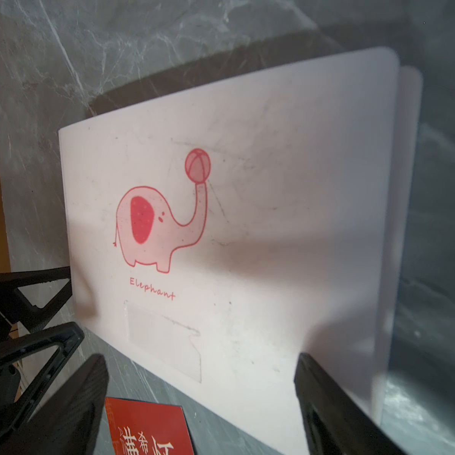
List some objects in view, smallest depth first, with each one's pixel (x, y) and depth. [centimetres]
white elephant notebook: [220, 233], 11.7 cm
red booklet: [136, 427], 23.1 cm

